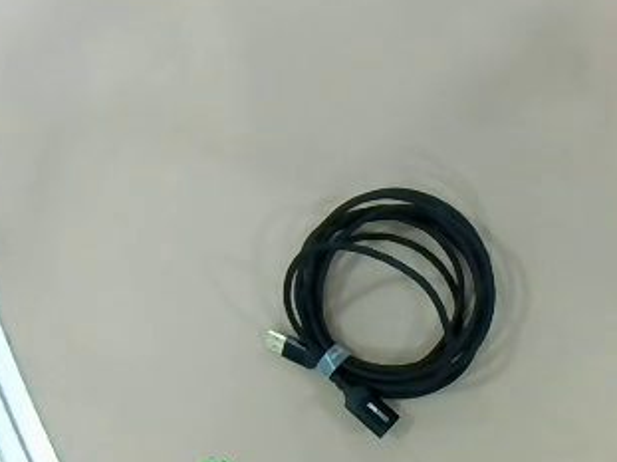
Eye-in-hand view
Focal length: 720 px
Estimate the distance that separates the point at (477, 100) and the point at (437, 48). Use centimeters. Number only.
4.8

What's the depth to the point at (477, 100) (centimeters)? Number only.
47.1

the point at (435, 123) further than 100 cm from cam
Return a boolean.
false

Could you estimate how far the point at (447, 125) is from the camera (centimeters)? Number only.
47.0

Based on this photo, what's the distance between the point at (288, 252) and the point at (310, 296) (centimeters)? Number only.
4.0

